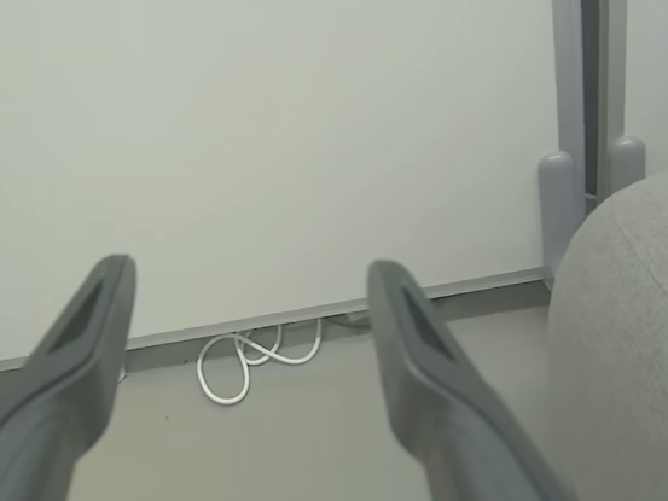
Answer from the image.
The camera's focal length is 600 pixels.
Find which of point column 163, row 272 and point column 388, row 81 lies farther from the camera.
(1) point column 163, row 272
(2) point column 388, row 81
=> (1)
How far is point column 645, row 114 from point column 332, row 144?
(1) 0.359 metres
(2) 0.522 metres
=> (1)
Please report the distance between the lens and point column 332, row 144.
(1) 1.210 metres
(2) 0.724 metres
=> (2)
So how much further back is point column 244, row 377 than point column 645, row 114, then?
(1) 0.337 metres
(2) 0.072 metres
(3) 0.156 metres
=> (3)
